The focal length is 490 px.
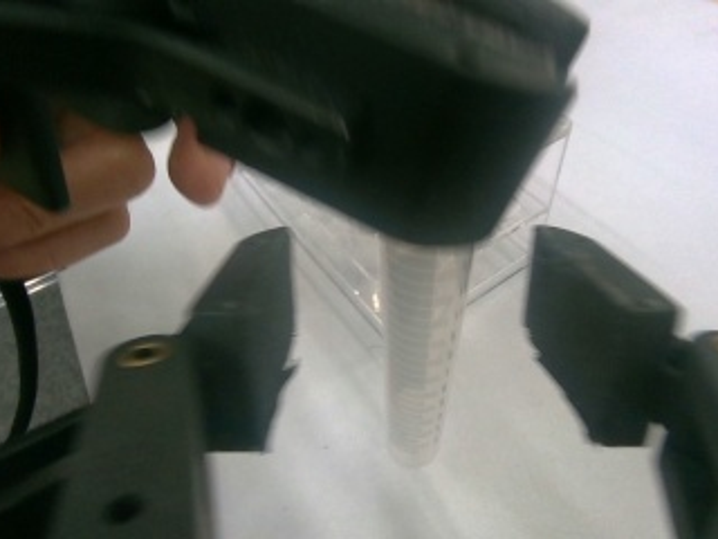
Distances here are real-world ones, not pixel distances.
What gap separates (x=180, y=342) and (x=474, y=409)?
0.123 metres

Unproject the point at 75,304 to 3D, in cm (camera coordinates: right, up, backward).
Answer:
(-13.2, -1.6, -23.2)

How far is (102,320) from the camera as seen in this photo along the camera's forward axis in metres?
0.224

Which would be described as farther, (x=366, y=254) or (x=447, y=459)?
(x=366, y=254)

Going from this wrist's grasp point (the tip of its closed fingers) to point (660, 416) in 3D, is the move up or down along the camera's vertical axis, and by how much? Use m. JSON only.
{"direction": "down", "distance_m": 0.020}

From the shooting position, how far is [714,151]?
10.16 inches

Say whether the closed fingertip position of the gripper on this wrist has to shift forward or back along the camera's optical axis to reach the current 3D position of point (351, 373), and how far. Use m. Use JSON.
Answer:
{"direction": "forward", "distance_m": 0.080}

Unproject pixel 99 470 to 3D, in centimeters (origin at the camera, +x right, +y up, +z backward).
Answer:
(-3.2, -2.5, -6.2)

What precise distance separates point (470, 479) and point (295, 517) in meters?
0.059

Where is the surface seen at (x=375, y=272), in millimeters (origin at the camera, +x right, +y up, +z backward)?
(8, -2, -223)

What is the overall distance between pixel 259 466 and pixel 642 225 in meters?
0.201

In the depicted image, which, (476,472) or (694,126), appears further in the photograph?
(694,126)

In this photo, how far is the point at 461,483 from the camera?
0.161 metres

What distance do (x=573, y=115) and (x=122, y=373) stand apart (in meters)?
0.291

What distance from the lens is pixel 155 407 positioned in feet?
0.235

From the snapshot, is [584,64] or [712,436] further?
[584,64]

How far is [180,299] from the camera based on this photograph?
227mm

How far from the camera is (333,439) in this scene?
0.176 metres

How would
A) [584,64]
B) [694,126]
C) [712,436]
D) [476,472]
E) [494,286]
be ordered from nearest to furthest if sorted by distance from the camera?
[712,436] → [476,472] → [494,286] → [694,126] → [584,64]

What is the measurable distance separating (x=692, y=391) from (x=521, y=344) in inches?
4.58

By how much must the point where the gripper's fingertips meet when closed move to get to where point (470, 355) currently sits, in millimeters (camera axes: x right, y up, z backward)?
(31, -28, -80)

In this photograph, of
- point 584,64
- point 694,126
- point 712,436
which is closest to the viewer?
point 712,436

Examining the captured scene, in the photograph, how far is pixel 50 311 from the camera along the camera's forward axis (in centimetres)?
112.1

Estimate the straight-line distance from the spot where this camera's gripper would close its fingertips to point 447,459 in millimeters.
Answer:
82

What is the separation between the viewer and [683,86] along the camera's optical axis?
0.300m

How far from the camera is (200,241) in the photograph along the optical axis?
25.0cm
